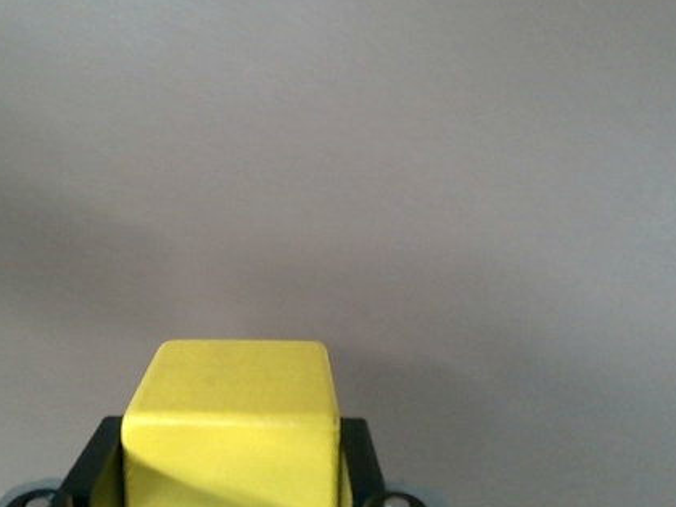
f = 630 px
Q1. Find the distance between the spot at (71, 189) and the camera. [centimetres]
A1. I'd estimate 28.9 cm.

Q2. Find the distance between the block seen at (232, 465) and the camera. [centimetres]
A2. I'd estimate 13.7 cm.

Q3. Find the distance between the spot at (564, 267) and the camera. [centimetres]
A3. I'd estimate 30.0 cm.

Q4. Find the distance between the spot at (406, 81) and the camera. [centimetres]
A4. I'd estimate 28.0 cm.

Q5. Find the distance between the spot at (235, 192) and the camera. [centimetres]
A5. I'd estimate 29.0 cm.

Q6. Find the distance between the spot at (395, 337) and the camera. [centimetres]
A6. I'd estimate 30.6 cm.

